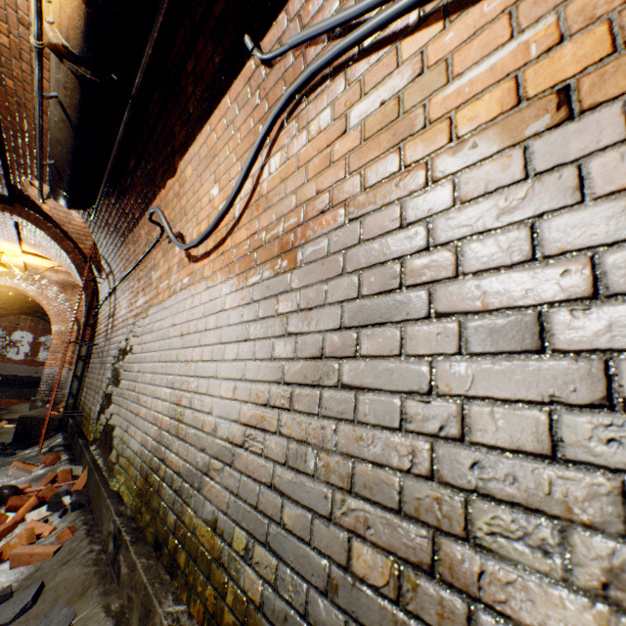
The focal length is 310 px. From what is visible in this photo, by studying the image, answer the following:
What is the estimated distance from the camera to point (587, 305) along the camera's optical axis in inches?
21.7

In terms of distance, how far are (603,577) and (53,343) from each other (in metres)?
14.4

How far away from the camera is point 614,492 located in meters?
0.48

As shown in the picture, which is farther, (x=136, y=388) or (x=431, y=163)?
(x=136, y=388)

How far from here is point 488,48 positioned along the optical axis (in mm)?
782

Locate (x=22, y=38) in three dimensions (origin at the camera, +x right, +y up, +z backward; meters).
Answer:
(-2.82, 2.66, -3.03)

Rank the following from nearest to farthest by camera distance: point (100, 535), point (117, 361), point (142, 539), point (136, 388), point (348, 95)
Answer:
point (348, 95)
point (142, 539)
point (100, 535)
point (136, 388)
point (117, 361)

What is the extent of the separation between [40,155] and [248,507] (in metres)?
3.45

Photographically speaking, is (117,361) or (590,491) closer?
(590,491)

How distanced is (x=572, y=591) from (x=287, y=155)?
1.63m

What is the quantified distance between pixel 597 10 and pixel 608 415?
2.54ft

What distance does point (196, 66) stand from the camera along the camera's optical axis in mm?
2139

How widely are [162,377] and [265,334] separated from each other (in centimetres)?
147

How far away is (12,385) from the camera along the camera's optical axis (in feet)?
65.4

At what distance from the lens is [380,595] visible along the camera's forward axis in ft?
2.42

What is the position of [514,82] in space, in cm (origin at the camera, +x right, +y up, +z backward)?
(46, 53, -72)

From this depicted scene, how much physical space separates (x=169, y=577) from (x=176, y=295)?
5.89 feet

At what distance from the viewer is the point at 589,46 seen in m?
0.62

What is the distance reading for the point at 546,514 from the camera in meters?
0.54

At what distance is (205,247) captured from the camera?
7.09 feet

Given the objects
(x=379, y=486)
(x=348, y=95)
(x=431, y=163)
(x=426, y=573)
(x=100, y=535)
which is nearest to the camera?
(x=426, y=573)

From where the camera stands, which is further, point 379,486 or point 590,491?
point 379,486

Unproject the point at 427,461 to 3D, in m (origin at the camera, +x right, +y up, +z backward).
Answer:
(0.26, -0.34, -0.72)
